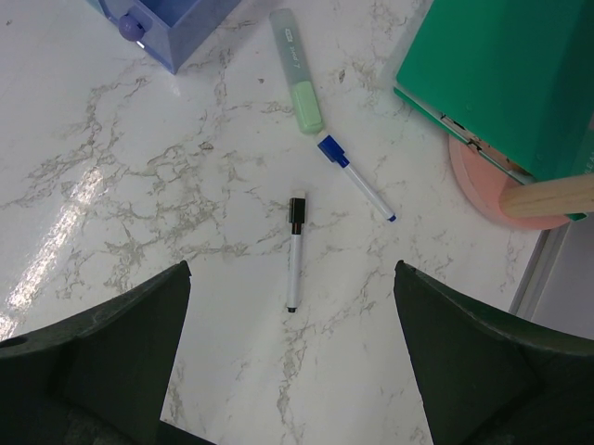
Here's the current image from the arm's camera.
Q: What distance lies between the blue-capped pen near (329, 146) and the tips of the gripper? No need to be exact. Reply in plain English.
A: Estimated at 8in.
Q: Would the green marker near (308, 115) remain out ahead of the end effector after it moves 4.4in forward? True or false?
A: true
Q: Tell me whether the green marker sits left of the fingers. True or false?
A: false
